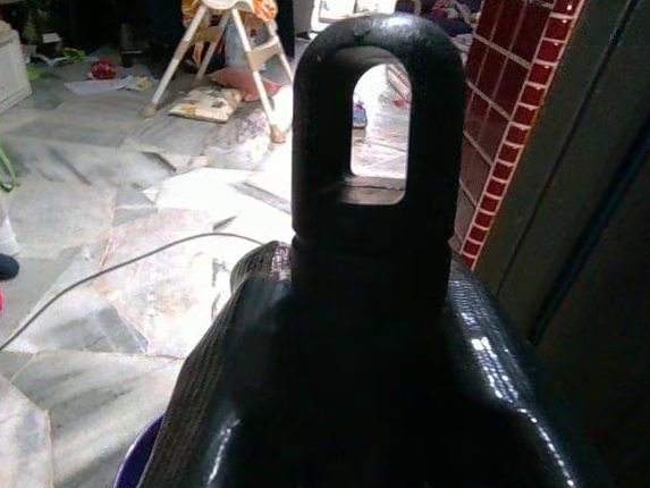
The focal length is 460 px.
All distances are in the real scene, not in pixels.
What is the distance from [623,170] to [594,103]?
68 mm

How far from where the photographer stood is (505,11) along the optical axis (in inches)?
17.12

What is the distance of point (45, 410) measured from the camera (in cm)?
88.8

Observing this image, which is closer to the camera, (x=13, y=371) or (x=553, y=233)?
(x=553, y=233)

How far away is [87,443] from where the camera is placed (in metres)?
0.849

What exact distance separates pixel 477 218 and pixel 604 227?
11.3 centimetres

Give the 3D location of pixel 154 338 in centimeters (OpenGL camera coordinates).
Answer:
(-39.0, -21.7, -105.9)

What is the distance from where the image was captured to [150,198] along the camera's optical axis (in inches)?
60.07

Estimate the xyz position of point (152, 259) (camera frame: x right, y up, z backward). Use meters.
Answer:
(-0.480, -0.042, -1.283)

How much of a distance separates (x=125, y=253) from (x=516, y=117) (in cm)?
114.8

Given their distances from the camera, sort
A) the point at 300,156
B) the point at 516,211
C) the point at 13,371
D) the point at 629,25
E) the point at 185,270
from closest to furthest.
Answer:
the point at 300,156 → the point at 629,25 → the point at 516,211 → the point at 13,371 → the point at 185,270

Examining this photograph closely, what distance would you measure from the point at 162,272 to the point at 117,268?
0.399ft

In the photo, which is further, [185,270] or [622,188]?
[185,270]

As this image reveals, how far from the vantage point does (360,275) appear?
0.199 ft

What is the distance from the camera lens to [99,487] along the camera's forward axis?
31.19 inches

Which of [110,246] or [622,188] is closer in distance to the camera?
[622,188]

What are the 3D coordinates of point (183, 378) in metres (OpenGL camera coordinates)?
(-0.022, -0.021, -0.073)

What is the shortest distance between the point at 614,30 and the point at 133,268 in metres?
1.178

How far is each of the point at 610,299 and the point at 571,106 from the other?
208 mm

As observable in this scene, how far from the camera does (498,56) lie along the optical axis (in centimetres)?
44.5

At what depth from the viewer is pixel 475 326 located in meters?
0.066

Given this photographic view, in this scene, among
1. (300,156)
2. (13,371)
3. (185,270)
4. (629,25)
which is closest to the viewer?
(300,156)

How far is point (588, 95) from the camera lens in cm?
37.9
